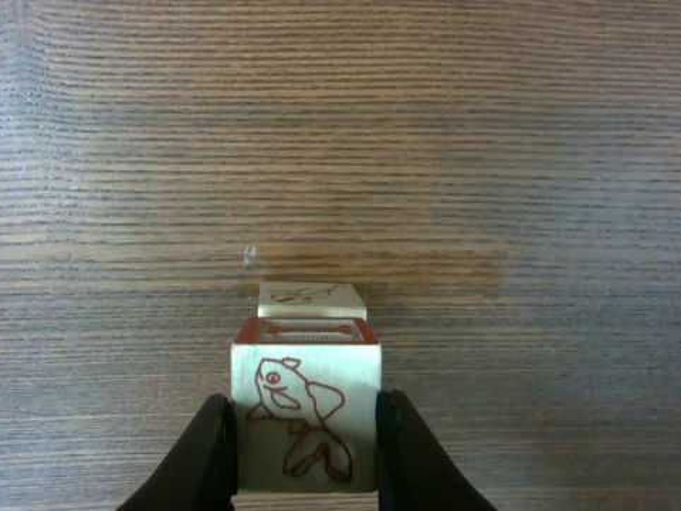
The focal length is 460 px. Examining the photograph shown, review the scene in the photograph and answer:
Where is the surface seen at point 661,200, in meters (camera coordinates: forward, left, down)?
(0.168, -0.112, -0.019)

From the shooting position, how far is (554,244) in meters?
0.166

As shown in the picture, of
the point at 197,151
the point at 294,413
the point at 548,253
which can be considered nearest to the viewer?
the point at 294,413

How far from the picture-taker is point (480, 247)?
0.162 meters

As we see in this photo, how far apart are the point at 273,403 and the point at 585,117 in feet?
0.459

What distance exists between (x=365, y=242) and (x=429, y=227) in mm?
22

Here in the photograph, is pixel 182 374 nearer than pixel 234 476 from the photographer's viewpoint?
No

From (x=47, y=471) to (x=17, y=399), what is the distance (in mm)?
29

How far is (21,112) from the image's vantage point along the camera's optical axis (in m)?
0.136

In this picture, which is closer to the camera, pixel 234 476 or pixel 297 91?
pixel 234 476

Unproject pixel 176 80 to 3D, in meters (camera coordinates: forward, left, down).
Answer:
(0.140, 0.051, -0.055)

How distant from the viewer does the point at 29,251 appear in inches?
5.62

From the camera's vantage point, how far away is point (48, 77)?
0.444 feet

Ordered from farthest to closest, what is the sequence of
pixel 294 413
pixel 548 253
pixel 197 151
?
1. pixel 548 253
2. pixel 197 151
3. pixel 294 413

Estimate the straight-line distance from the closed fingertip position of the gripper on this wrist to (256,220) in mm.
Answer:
75

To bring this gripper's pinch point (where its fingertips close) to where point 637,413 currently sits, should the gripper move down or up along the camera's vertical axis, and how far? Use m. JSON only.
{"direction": "down", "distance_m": 0.026}

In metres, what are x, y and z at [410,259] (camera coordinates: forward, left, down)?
(0.160, -0.024, 0.001)

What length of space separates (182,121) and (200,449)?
10.7cm

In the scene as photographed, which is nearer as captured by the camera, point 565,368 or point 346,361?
point 346,361

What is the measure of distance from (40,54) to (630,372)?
23.0 cm

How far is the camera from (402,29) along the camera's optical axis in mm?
147

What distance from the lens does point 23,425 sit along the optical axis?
0.151 meters

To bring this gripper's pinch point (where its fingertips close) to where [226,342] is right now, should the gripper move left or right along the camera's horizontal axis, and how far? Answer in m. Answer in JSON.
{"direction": "left", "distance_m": 0.031}

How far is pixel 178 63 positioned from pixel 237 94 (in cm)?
2.0

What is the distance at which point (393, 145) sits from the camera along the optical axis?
153 millimetres

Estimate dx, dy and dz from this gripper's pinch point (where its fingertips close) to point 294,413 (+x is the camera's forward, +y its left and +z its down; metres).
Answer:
(-0.005, 0.001, -0.003)

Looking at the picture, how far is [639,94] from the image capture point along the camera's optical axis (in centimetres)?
16.1
